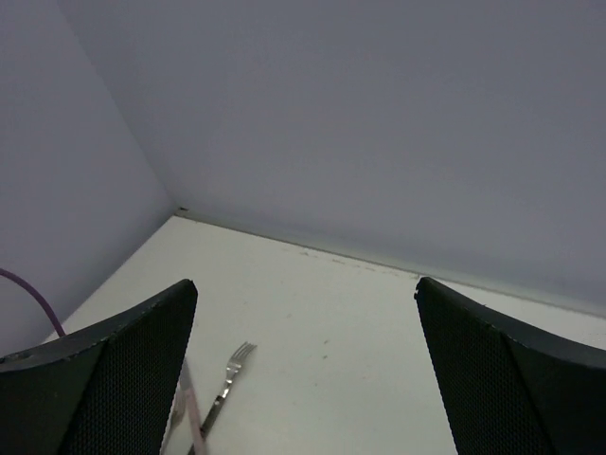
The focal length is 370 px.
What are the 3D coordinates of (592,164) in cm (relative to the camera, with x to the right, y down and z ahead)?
(33.8, -8.3, 44.1)

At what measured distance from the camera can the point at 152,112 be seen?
0.780 meters

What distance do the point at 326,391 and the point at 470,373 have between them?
19.61 inches

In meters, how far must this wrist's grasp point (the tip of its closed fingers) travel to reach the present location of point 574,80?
0.411

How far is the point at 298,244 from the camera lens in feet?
2.639

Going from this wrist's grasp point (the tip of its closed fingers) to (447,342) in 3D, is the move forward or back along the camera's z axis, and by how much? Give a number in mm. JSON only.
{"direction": "back", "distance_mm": 33}

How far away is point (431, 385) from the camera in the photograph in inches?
20.81

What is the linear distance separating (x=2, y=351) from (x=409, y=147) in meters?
0.866

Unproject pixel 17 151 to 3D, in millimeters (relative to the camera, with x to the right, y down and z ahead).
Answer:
(-556, -156, 698)

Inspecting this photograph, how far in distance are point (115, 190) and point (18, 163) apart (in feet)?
0.666

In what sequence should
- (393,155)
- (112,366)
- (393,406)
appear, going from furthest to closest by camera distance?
(393,155), (393,406), (112,366)

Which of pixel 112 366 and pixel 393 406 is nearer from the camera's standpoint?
pixel 112 366

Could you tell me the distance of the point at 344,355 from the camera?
0.591 m

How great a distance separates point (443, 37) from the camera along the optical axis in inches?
16.56

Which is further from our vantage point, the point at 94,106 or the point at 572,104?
the point at 94,106

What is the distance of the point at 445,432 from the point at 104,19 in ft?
2.831

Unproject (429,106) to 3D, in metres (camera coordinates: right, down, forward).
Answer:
(0.156, -0.166, 0.486)

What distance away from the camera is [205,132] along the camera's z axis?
742 millimetres

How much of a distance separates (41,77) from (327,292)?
68.4 cm

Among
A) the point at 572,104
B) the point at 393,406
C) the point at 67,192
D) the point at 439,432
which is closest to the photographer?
the point at 572,104

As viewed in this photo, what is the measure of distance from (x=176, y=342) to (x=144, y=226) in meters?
0.932

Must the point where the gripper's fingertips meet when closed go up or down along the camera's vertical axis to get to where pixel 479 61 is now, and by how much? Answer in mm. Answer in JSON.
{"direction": "up", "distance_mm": 214}

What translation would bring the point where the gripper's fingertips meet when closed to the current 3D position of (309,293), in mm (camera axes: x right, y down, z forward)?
(-1, 94, 548)

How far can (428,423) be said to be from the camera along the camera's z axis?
0.494 meters

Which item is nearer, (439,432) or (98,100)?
(439,432)

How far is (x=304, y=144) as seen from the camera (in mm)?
640

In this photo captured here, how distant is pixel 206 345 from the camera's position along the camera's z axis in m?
0.661
